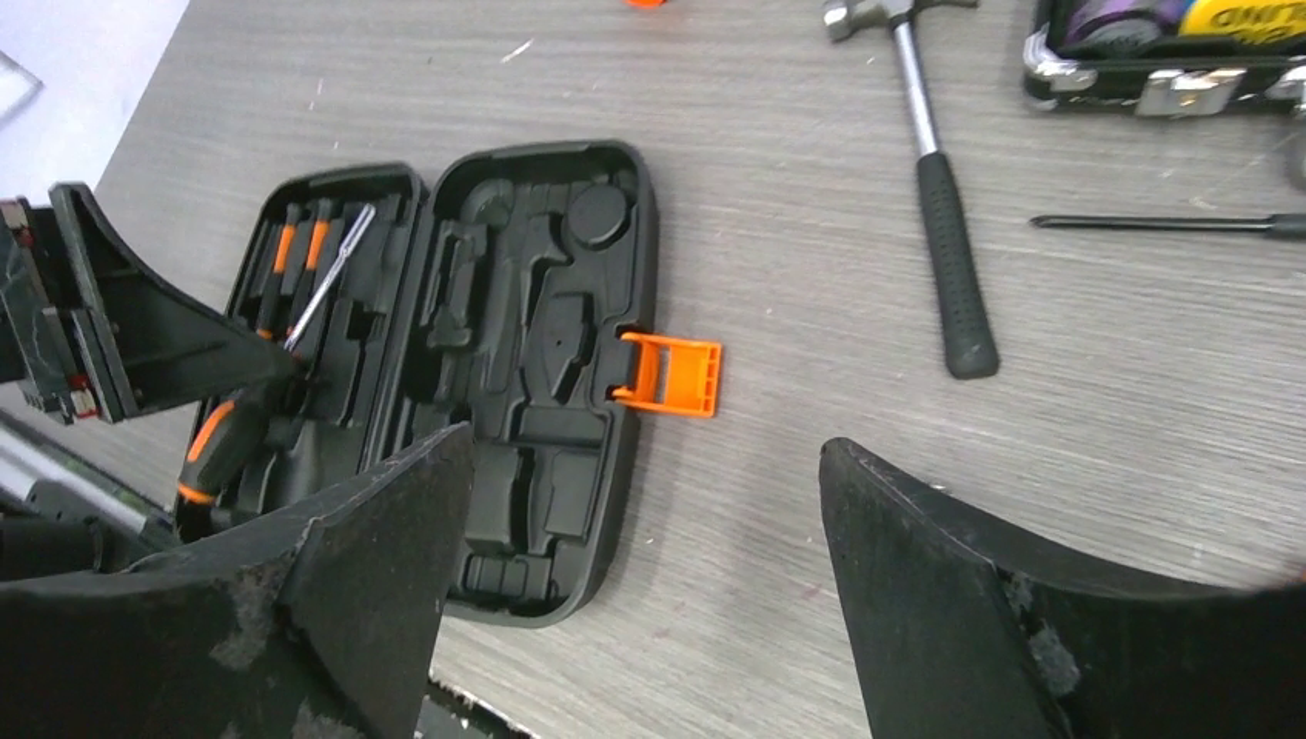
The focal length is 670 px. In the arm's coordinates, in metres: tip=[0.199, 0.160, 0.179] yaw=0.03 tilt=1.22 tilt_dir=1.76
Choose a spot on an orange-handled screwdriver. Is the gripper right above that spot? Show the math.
Orange-handled screwdriver: pixel (233, 430)
Spot straight below the gripper: (796, 515)
Offset right in the picture ≈ -0.309 m
Offset up in the picture ≈ 0.052 m
Picture right, in the arm's axes = (cos(yaw), sin(yaw)) = (cos(0.03), sin(0.03)) = (1.000, 0.030)
Picture up, in the arm's axes = (-sin(yaw), cos(yaw)) = (-0.030, 1.000)
Move = offset right × picture right + offset up × picture up = -0.309 × (1.000, 0.030) + 0.052 × (-0.030, 1.000) = (-0.311, 0.043) m
Goal = tip + move = (0.199, 0.160) + (-0.311, 0.043) = (-0.112, 0.203) m
Length of the move = √((-0.311)² + 0.043²) = 0.314 m
Lined up (within 0.02 m)? 0.314 ≥ 0.02, so no
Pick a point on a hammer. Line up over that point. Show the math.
Hammer: pixel (958, 314)
Spot straight below the gripper: (796, 515)
Offset right in the picture ≈ 0.077 m
Offset up in the picture ≈ 0.081 m
Picture right, in the arm's axes = (cos(yaw), sin(yaw)) = (cos(0.03), sin(0.03)) = (1.000, 0.030)
Picture up, in the arm's axes = (-sin(yaw), cos(yaw)) = (-0.030, 1.000)
Move = offset right × picture right + offset up × picture up = 0.077 × (1.000, 0.030) + 0.081 × (-0.030, 1.000) = (0.075, 0.083) m
Goal = tip + move = (0.199, 0.160) + (0.075, 0.083) = (0.274, 0.243) m
Length of the move = √(0.075² + 0.083²) = 0.112 m
Already lined up (within 0.02 m)? 0.112 ≥ 0.02, so no
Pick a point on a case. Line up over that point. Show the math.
Case: pixel (496, 285)
Spot straight below the gripper: (796, 515)
Offset right in the picture ≈ -0.160 m
Offset up in the picture ≈ 0.133 m
Picture right, in the arm's axes = (cos(yaw), sin(yaw)) = (cos(0.03), sin(0.03)) = (1.000, 0.030)
Picture up, in the arm's axes = (-sin(yaw), cos(yaw)) = (-0.030, 1.000)
Move = offset right × picture right + offset up × picture up = -0.160 × (1.000, 0.030) + 0.133 × (-0.030, 1.000) = (-0.164, 0.128) m
Goal = tip + move = (0.199, 0.160) + (-0.164, 0.128) = (0.035, 0.288) m
Length of the move = √((-0.164)² + 0.128²) = 0.208 m
Already lined up (within 0.02 m)? 0.208 ≥ 0.02, so no
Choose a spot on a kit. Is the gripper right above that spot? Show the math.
Kit: pixel (1154, 57)
Spot straight below the gripper: (796, 515)
Offset right in the picture ≈ 0.160 m
Offset up in the picture ≈ 0.170 m
Picture right, in the arm's axes = (cos(yaw), sin(yaw)) = (cos(0.03), sin(0.03)) = (1.000, 0.030)
Picture up, in the arm's axes = (-sin(yaw), cos(yaw)) = (-0.030, 1.000)
Move = offset right × picture right + offset up × picture up = 0.160 × (1.000, 0.030) + 0.170 × (-0.030, 1.000) = (0.155, 0.175) m
Goal = tip + move = (0.199, 0.160) + (0.155, 0.175) = (0.354, 0.335) m
Length of the move = √(0.155² + 0.175²) = 0.234 m
Lined up (within 0.02 m)? 0.234 ≥ 0.02, so no
